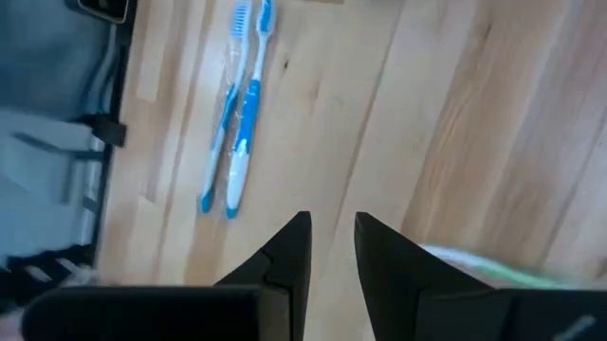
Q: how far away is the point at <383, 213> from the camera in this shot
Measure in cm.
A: Approximately 21.3 centimeters
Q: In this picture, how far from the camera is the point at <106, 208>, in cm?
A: Approximately 36.1 centimeters
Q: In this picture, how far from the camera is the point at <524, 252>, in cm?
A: Approximately 17.6 centimeters
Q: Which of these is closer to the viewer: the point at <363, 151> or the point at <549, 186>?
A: The point at <549, 186>
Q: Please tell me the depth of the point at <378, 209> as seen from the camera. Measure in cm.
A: Approximately 21.4 centimeters
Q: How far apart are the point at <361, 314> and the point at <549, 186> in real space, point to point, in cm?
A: Approximately 14.5 centimeters
